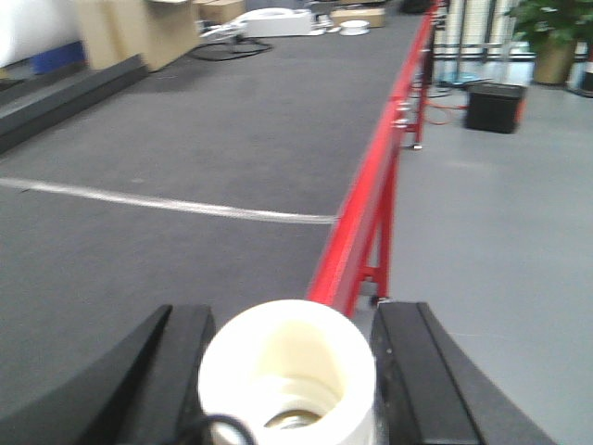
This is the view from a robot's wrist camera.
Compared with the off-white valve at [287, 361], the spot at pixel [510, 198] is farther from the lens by 2662 millimetres.
